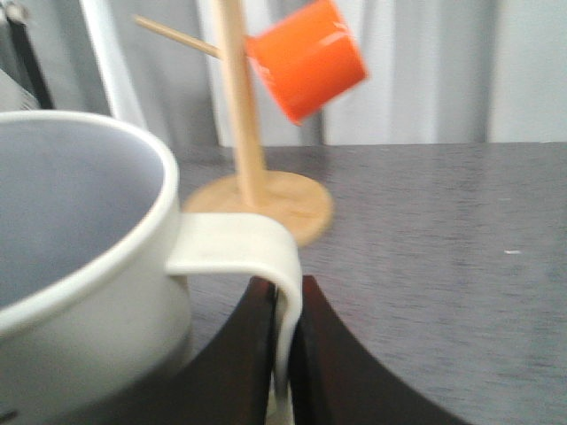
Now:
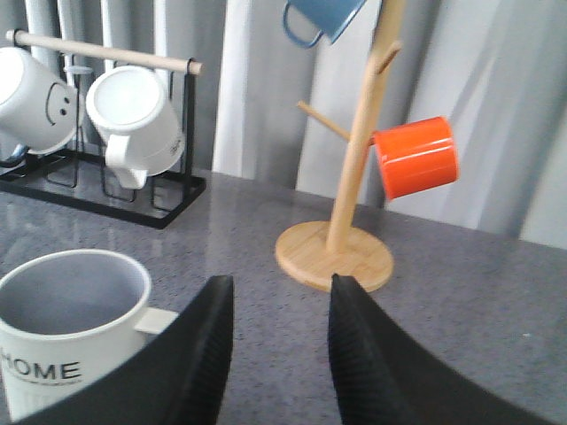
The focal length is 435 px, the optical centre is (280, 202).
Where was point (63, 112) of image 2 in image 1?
out of view
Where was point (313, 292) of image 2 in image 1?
hidden
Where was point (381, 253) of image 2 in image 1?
[315, 194]
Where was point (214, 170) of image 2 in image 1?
hidden
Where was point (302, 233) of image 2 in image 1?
[215, 192]
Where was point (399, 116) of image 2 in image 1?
hidden
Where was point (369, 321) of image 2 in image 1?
on the gripper
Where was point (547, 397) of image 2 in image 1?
[555, 329]
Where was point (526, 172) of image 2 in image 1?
[479, 59]
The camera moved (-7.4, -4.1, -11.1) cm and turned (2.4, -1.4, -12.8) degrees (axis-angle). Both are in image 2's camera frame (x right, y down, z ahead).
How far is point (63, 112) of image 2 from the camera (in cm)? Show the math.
Match in image 1: out of view, so can't triangulate
Depth by eye ≈ 51.3 cm
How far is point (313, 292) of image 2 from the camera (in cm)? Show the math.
Match in image 1: hidden, so can't triangulate
Depth by eye ≈ 43.3 cm
